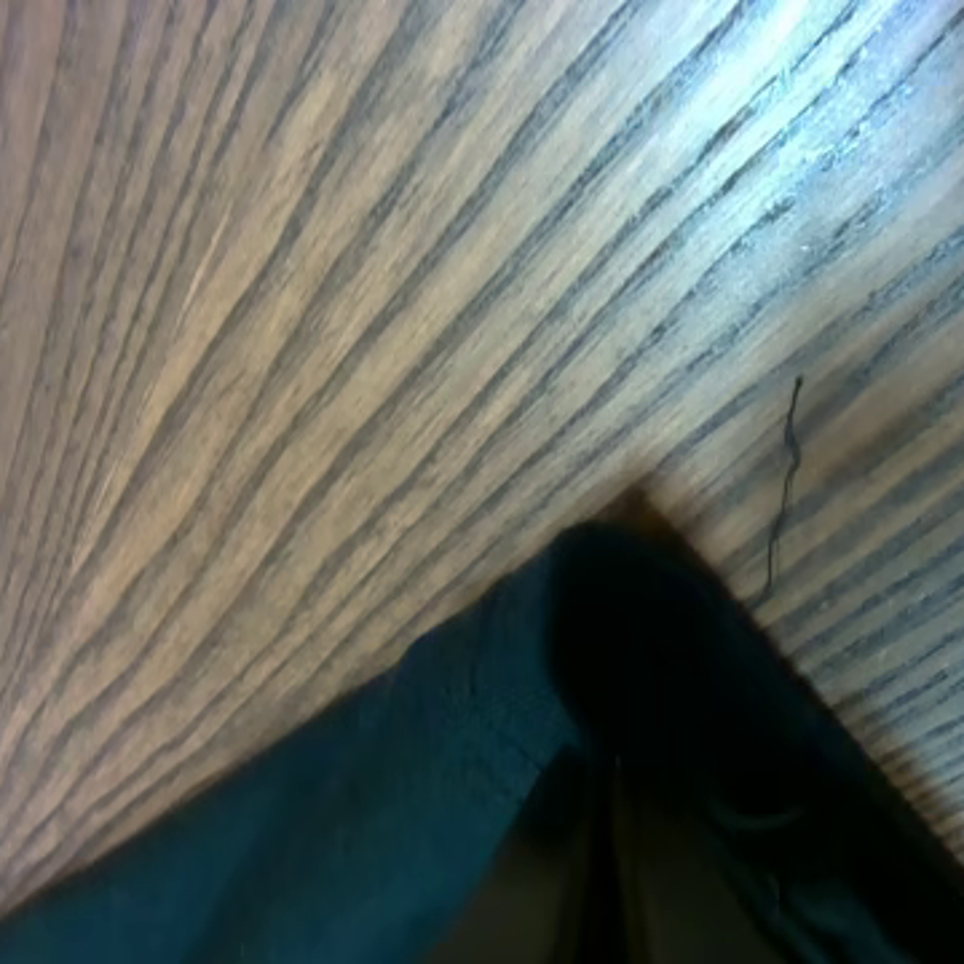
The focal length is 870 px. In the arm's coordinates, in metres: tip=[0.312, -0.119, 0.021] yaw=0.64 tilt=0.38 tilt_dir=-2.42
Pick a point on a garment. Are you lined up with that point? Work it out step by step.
Garment: at (670, 847)
Where the gripper would land: (677, 648)
Gap right in the image ≈ 0.013 m
Gap up in the image ≈ 0.017 m (as if seen from straight overhead; perspective puts the point's pixel below the landing spot)
Image right, in the arm's axes = (cos(yaw), sin(yaw)) = (cos(0.64), sin(0.64)) = (0.802, 0.597)
Image up, in the arm's axes = (-sin(yaw), cos(yaw)) = (-0.597, 0.802)
Move = gap right × image right + gap up × image up = 0.013 × (0.802, 0.597) + 0.017 × (-0.597, 0.802) = (0.000, 0.021) m
Target = tip + move = (0.312, -0.119) + (0.000, 0.021) = (0.312, -0.098) m
Length of the move = √(0.000² + 0.021²) = 0.021 m
Lined up (within 0.02 m)? 0.021 ≥ 0.02, so no
